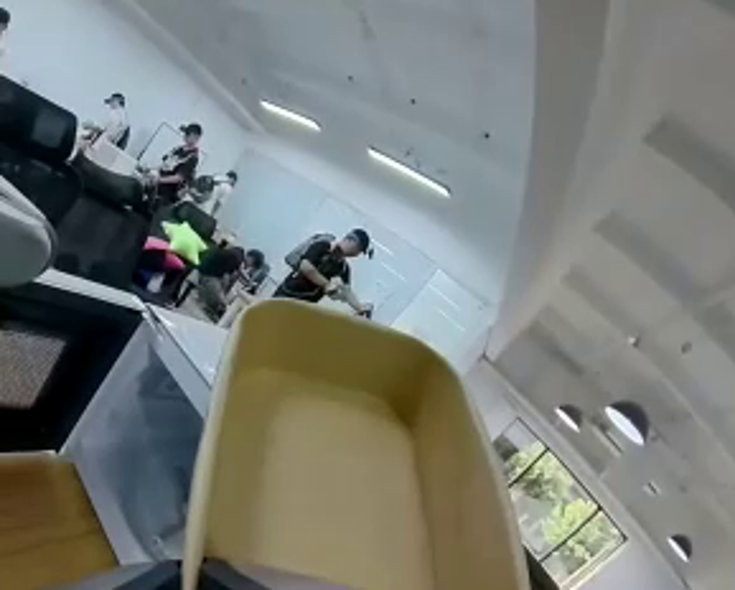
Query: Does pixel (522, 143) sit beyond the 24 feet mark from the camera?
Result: no
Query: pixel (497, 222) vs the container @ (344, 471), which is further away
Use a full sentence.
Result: Between the container @ (344, 471) and pixel (497, 222), the one that lies farther from the camera is pixel (497, 222).
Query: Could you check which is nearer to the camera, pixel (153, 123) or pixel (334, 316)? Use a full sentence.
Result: Looking at pixel (153, 123) and pixel (334, 316), what sits nearer the lens is pixel (334, 316).
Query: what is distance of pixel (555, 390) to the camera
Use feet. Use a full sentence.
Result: From where the picture was taken, pixel (555, 390) is about 18.8 feet away.
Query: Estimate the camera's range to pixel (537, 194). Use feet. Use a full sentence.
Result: The distance between the lens and pixel (537, 194) is 6.7 feet.
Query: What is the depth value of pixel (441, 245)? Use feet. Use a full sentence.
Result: Seen from the camera, pixel (441, 245) lies at a depth of 17.4 feet.
